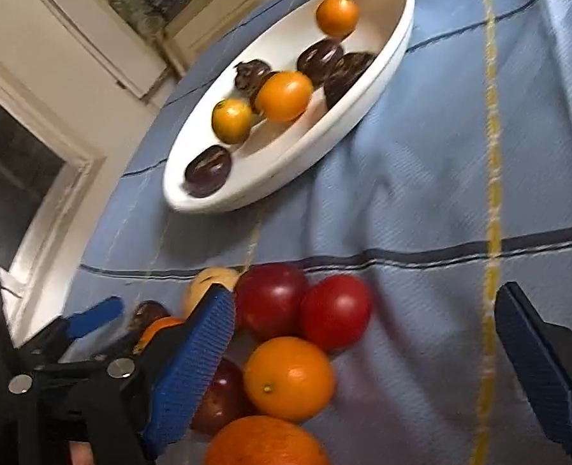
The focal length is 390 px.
[request] In this picture, how far from the camera is the spot at pixel (153,4)? Give it in cm. Digits only.
[reply] 145.2
[request] How do the spot at pixel (564,358) and the spot at pixel (147,92) compare, which is closer to the camera?
[reply] spot at pixel (564,358)
[request] need distance the spot at pixel (564,358) to the spot at pixel (147,92)
Give it in cm. Digits only.
[reply] 167.7
[request] How far is the spot at pixel (476,250) from me, looking through this camera? Give it in cm. Digits only.
[reply] 13.9
[request] What's the distance between the spot at pixel (419,431) and the spot at pixel (547,444)? Give it in cm. Digits only.
[reply] 4.5
[request] distance the spot at pixel (153,4) and the spot at pixel (476,250)
Give it in cm. Digits only.
[reply] 177.9
